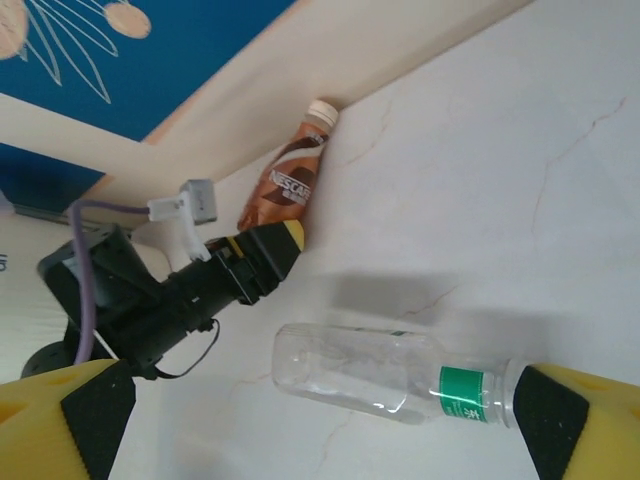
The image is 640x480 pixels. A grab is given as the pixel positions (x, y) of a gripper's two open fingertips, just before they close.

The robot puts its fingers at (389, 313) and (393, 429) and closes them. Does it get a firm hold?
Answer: Yes

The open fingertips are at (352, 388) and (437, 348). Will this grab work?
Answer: No

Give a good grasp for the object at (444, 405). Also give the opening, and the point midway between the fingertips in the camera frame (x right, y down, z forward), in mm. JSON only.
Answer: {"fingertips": [[386, 424], [393, 316]], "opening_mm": 81, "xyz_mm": [56, 101, 305]}

